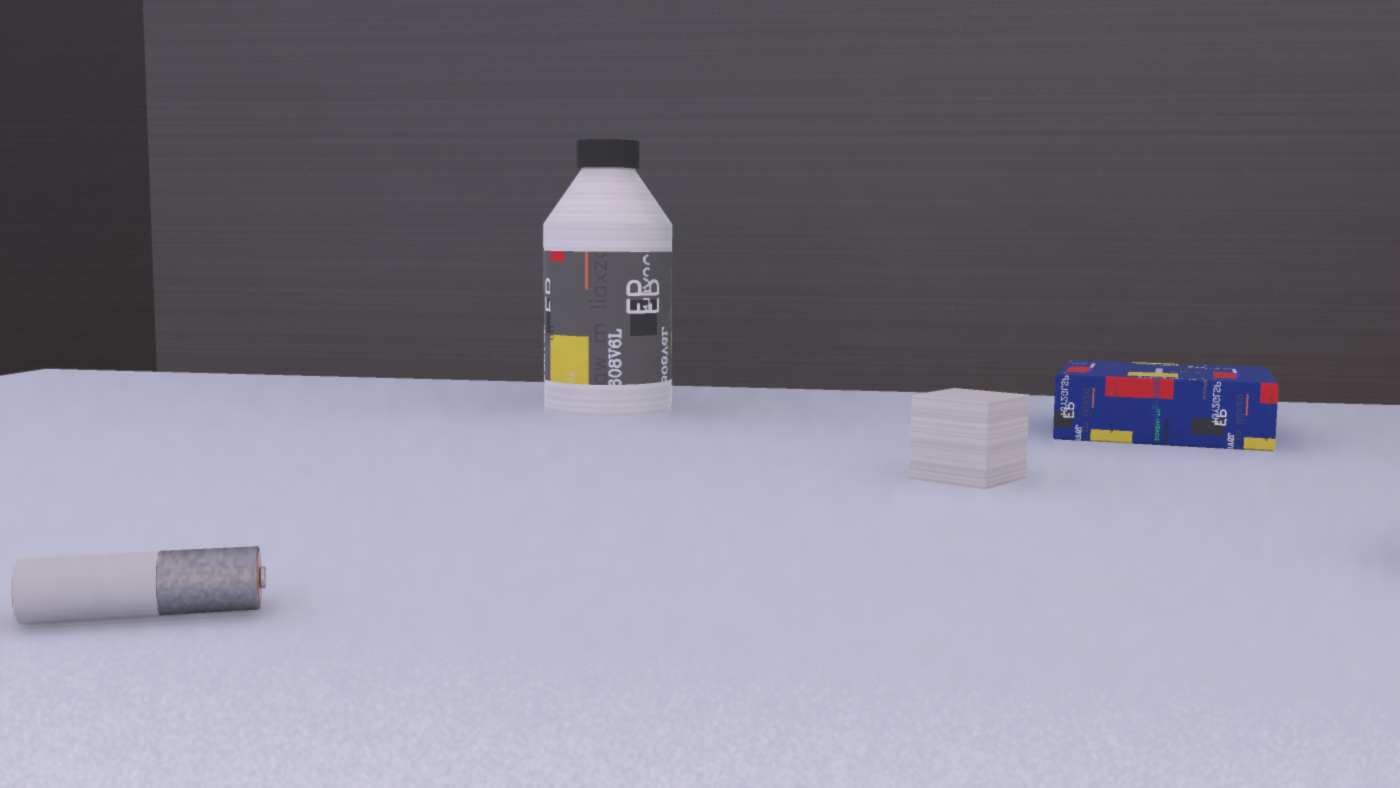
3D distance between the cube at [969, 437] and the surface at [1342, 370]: 0.489 m
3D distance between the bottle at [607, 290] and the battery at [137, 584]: 0.355 m
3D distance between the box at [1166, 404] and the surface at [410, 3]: 0.587 m
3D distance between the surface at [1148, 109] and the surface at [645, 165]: 0.320 m
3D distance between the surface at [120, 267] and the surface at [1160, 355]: 1.183 m
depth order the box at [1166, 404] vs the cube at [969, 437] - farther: The box
